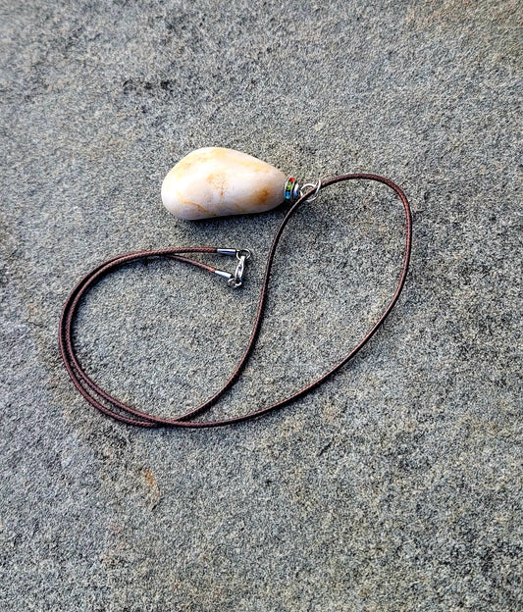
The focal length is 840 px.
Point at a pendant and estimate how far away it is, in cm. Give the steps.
Position in the image: (224, 184)
Endpoints: (162, 186), (297, 183)
Size in pixels = sqrt((297 - 162)^2 + (186 - 183)^2) = 135 px
Actual size: about 4.2 cm
Distance = focal length * actual size / size in pixels = 840 * 4.2 / 135 = 26.1 cm
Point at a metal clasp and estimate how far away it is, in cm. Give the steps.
Position in the image: (239, 267)
Endpoints: (232, 286), (236, 250)
Size in pixels = sqrt((236 - 232)^2 + (286 - 250)^2) = 36 px
Actual size: about 1.2 cm
Distance = focal length * actual size / size in pixels = 840 * 1.2 / 36 = 28.0 cm
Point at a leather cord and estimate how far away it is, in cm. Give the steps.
Position in the image: (180, 253)
Endpoints: (74, 382), (409, 244)
Size in pixels = sqrt((409 - 74)^2 + (382 - 244)^2) = 362 px
Actual size: about 11.3 cm
Distance = focal length * actual size / size in pixels = 840 * 11.3 / 362 = 26.2 cm
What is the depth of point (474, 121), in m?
0.271
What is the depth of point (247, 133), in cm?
28.3
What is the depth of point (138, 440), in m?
0.253
